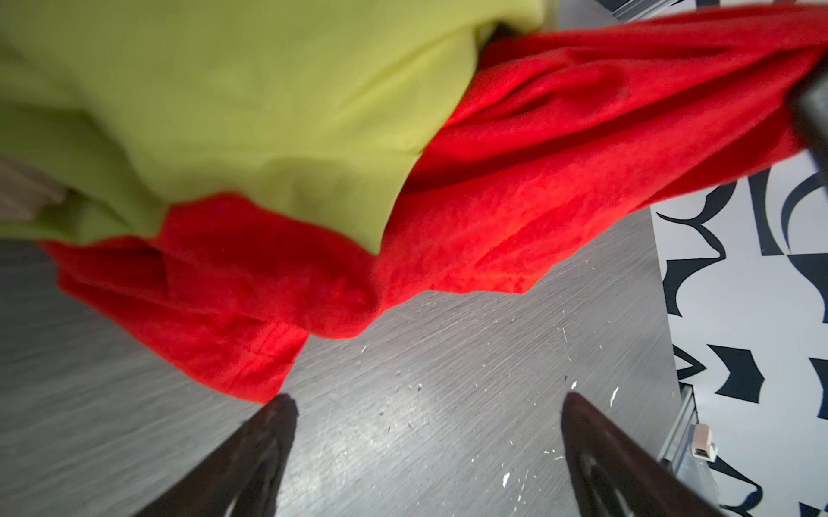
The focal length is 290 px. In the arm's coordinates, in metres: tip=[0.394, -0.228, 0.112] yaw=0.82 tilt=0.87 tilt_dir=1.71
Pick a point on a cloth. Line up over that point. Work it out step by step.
Cloth: pixel (596, 123)
Where the gripper would land: (322, 363)
Gap right in the image ≈ 0.046 m
Gap up in the image ≈ 0.092 m
Image right, in the arm's axes = (cos(yaw), sin(yaw)) = (cos(0.82), sin(0.82)) = (0.682, 0.731)
Image up, in the arm's axes = (-sin(yaw), cos(yaw)) = (-0.731, 0.682)
Move = gap right × image right + gap up × image up = 0.046 × (0.682, 0.731) + 0.092 × (-0.731, 0.682) = (-0.036, 0.096) m
Target = tip + move = (0.394, -0.228) + (-0.036, 0.096) = (0.358, -0.132) m
Length of the move = √((-0.036)² + 0.096²) = 0.103 m
Lined up before moving (within 0.02 m)? 0.103 ≥ 0.02, so no
